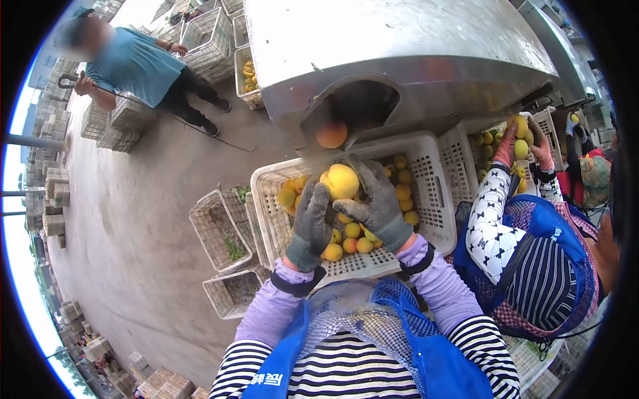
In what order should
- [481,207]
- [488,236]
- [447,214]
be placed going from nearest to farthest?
[488,236] → [481,207] → [447,214]

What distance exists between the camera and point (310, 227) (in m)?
0.307

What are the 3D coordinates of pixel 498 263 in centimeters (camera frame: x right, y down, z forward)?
(34.3, 12.3, 24.7)

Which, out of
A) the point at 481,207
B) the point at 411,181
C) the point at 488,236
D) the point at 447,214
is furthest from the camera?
the point at 411,181

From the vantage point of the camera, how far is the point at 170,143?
158.4 cm

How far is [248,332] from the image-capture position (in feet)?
0.966

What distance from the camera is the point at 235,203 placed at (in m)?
1.468

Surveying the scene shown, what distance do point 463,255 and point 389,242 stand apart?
0.954 ft

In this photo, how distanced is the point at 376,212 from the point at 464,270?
35.5 cm

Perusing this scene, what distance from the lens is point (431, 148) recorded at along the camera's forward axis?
0.503 metres

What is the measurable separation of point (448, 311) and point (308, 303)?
12.26 inches

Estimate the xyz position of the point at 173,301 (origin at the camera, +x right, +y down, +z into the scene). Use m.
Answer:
(-1.614, 1.192, 1.693)

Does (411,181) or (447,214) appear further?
(411,181)

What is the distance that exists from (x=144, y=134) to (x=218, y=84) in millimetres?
1068

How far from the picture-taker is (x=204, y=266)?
1.683m

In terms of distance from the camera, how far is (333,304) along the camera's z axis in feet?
1.178

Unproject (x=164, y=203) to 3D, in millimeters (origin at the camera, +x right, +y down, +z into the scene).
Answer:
(-1465, 52, 1597)

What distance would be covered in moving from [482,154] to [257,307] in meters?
1.044

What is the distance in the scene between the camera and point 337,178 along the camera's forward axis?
310 millimetres

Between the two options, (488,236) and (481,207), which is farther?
(481,207)

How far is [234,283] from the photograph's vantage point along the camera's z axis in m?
1.619

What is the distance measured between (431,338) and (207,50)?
74.46 inches
